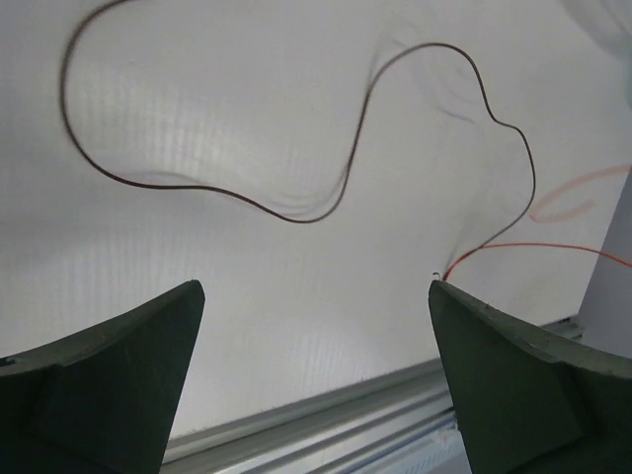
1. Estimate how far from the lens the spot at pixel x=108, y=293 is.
18.9cm
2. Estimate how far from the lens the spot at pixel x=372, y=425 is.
37.6cm
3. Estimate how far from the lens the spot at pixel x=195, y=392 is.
23.8cm
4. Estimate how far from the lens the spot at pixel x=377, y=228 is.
29.4cm
